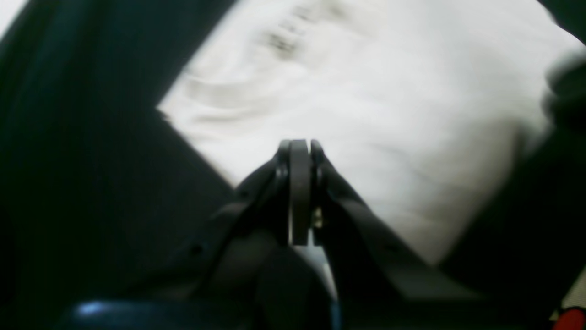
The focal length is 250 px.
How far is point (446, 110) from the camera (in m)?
0.156
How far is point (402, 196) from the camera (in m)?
0.156
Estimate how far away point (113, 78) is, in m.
0.243
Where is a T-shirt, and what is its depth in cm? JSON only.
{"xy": [366, 91], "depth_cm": 17.2}
